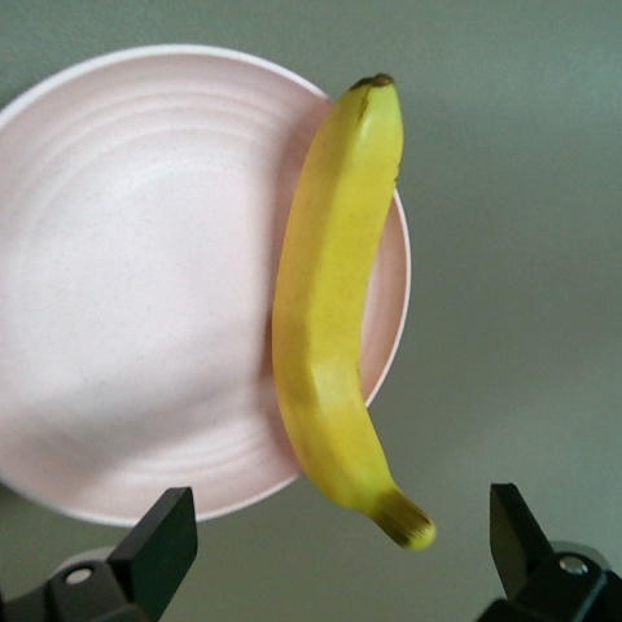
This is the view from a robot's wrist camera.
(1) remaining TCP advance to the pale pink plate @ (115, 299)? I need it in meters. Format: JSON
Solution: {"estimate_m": 0.038}
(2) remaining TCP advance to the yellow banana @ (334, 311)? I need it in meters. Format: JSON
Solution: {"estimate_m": 0.055}
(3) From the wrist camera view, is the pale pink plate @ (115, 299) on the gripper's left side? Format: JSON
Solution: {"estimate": true}
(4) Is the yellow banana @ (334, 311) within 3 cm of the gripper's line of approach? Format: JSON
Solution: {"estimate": false}
